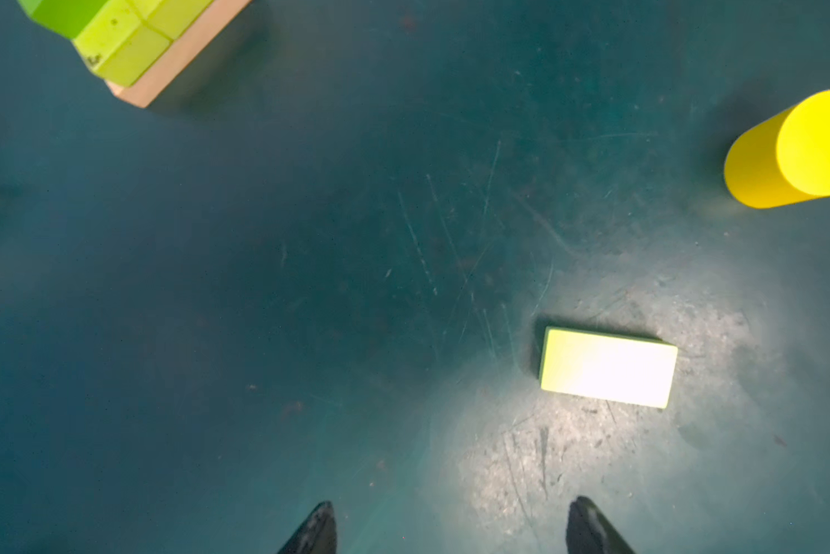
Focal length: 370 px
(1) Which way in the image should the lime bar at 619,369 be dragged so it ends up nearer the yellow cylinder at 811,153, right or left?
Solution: right
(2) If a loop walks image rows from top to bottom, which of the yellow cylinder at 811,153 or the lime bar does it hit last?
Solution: the lime bar
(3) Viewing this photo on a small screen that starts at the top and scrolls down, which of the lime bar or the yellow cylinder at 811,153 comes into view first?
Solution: the yellow cylinder
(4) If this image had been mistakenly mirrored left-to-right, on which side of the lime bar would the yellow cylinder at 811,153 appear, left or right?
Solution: left
